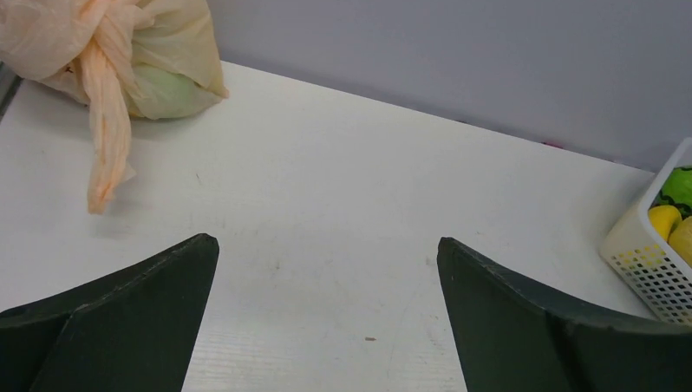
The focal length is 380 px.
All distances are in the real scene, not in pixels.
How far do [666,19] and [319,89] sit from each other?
0.464 metres

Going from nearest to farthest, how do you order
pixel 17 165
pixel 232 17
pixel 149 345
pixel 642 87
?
pixel 149 345
pixel 17 165
pixel 232 17
pixel 642 87

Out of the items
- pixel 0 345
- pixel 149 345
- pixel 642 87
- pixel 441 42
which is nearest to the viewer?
pixel 0 345

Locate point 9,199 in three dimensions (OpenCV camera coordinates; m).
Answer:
(-0.312, 0.003, 0.336)

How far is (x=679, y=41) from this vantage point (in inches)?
20.69

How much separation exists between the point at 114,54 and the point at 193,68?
0.294ft

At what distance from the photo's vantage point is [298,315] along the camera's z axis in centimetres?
38.1

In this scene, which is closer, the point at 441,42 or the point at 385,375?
the point at 385,375

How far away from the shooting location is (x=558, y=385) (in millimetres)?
68

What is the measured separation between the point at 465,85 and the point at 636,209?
0.296 metres

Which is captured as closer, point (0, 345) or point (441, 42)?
point (0, 345)

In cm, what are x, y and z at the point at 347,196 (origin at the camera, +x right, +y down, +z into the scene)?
(0.2, 0.1, 47.6)

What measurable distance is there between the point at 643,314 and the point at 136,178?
0.721 meters

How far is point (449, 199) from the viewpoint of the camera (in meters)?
0.538

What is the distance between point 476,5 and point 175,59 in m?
0.358

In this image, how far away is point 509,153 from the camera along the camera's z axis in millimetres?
642

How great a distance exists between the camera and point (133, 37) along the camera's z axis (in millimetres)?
335

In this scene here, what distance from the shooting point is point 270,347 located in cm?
35.6

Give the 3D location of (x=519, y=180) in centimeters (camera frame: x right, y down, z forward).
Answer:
(28.4, -2.5, 61.7)

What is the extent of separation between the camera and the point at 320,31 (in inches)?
19.19

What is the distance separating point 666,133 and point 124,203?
892mm

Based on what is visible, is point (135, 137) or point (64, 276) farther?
point (135, 137)

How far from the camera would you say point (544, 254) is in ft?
1.815
